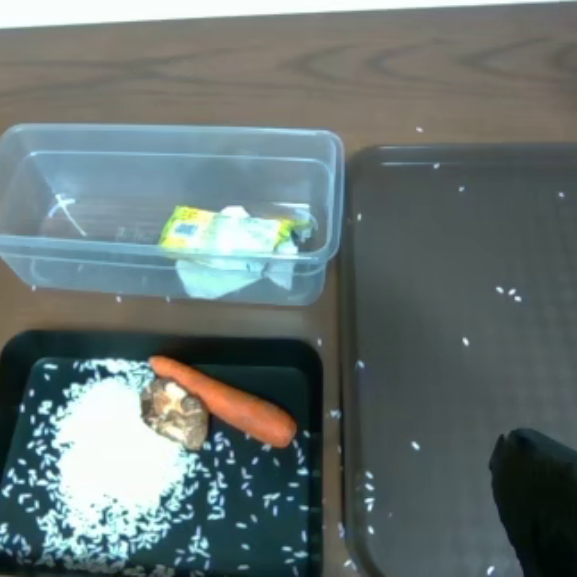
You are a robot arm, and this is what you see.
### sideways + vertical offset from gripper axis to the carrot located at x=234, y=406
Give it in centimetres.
right: 1.1 centimetres and down: 23.5 centimetres

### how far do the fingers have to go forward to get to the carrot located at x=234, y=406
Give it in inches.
approximately 11.3 inches

